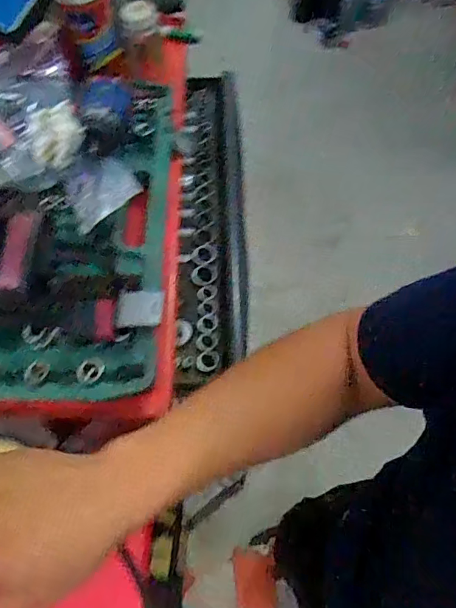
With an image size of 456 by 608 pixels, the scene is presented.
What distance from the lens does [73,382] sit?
43.9cm

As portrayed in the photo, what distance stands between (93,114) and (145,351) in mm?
297

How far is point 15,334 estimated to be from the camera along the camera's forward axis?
450 millimetres

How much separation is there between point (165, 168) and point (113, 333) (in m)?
0.277

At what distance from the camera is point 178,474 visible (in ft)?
0.987

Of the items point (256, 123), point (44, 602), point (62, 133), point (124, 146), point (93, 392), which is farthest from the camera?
point (256, 123)

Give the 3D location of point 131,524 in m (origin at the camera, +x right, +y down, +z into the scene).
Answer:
(-0.062, 0.139, 0.283)

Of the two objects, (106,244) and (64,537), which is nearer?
(64,537)

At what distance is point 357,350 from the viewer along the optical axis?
364 mm

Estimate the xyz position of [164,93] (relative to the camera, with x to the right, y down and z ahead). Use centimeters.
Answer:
(-9.2, -30.3, 61.4)

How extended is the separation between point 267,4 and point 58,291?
0.758m

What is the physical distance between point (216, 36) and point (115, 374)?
90.7 cm

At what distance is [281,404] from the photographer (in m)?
0.349

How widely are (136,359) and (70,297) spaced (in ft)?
0.316

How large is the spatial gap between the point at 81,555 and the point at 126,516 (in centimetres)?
3.3

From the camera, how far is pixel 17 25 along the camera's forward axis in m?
0.546

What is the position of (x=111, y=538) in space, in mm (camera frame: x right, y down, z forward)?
(-72, 144, 274)

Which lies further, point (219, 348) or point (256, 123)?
point (256, 123)

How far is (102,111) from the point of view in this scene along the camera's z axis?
20.52 inches

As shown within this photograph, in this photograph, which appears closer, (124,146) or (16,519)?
(16,519)

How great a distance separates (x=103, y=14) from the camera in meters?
0.551

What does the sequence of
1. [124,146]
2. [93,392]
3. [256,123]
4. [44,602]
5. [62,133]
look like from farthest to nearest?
[256,123] → [124,146] → [62,133] → [93,392] → [44,602]

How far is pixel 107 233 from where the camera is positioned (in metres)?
0.506
